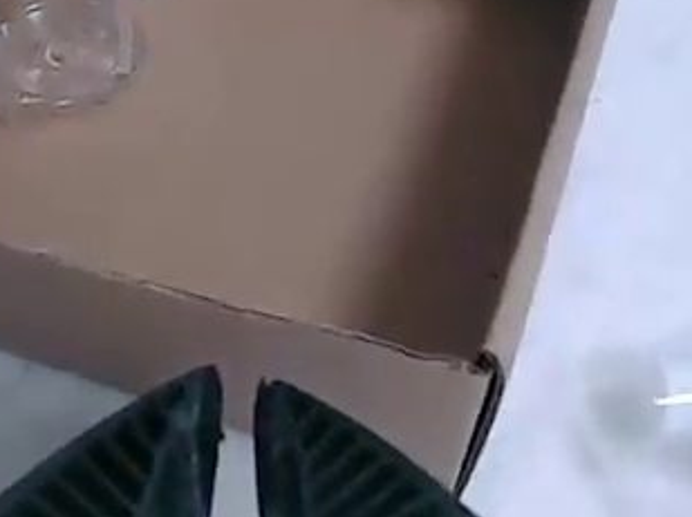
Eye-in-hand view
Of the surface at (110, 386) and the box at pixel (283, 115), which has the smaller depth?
surface at (110, 386)
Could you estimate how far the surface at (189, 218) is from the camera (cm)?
23.0
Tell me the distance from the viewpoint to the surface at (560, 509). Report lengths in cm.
19.8
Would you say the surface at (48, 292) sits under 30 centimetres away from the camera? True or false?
True
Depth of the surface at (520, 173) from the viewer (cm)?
24.0
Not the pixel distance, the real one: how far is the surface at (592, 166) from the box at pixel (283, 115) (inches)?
3.0
